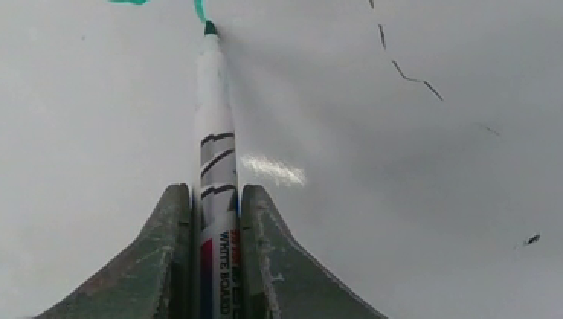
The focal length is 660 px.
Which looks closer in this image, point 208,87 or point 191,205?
point 191,205

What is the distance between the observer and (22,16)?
19.8cm

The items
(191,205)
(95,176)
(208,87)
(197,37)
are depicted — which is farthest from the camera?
(95,176)

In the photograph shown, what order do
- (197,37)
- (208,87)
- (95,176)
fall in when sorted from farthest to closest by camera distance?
(95,176), (197,37), (208,87)

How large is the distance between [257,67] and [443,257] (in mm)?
75

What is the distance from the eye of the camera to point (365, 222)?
19.3 centimetres

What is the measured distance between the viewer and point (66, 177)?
0.225m

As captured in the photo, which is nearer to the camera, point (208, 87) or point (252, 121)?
point (208, 87)

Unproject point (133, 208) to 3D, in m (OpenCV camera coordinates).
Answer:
(-0.050, 0.016, 0.221)

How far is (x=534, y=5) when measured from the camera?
5.87 inches

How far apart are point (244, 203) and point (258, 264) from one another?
0.030m

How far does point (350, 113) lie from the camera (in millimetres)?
177

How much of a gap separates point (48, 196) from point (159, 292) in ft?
0.537

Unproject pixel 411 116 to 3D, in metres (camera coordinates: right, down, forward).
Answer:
(0.033, -0.011, 0.172)

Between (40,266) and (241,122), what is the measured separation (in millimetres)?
119

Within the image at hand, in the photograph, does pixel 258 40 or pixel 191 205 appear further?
pixel 258 40

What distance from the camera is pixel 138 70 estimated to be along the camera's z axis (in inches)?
7.60

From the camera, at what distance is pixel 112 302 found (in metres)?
0.081

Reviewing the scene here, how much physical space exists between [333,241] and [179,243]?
0.103 metres

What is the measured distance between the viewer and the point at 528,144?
166 mm

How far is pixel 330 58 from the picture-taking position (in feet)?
0.562

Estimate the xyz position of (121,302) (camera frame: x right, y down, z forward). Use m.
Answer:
(-0.020, 0.017, 0.081)
